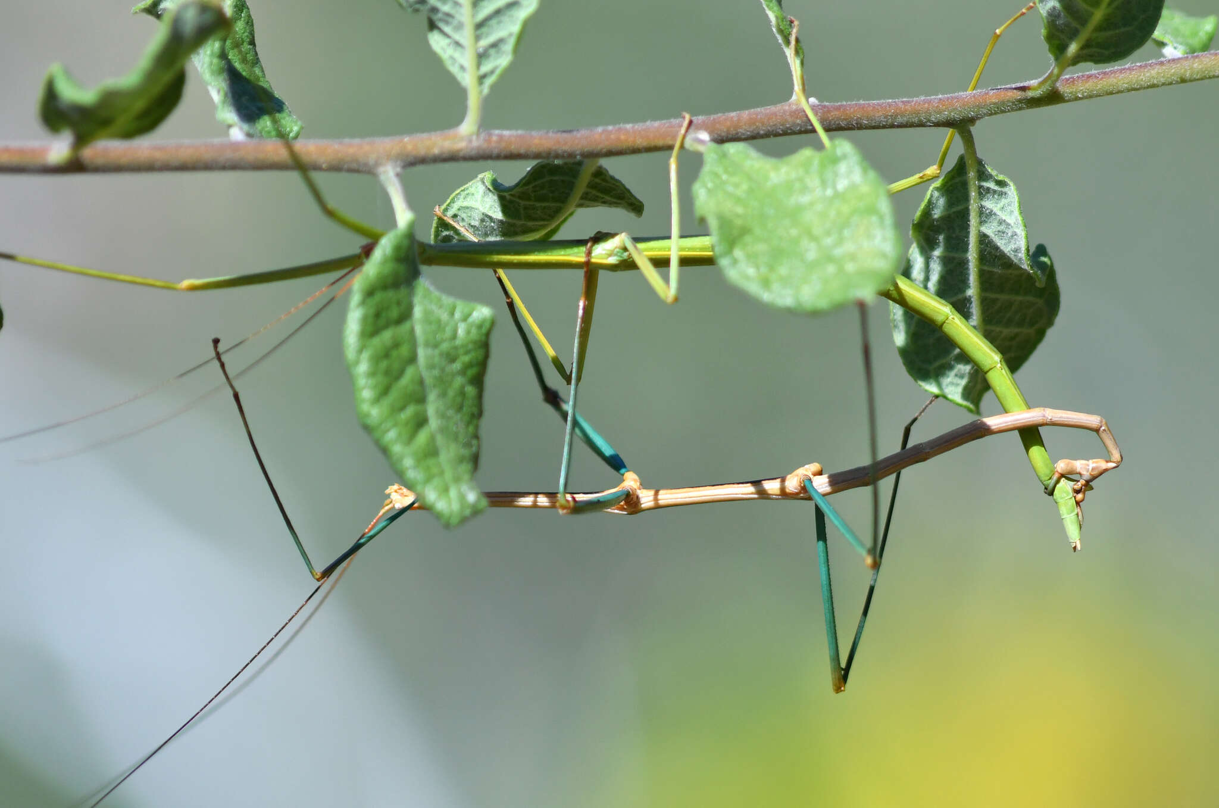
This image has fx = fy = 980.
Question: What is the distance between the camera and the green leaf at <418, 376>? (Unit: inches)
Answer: The green leaf at <418, 376> sits about 3.5 inches away.

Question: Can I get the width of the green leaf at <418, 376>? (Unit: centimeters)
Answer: I'd say 1.2 centimeters.

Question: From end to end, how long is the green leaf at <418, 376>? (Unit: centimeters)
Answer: It measures roughly 2.7 centimeters.

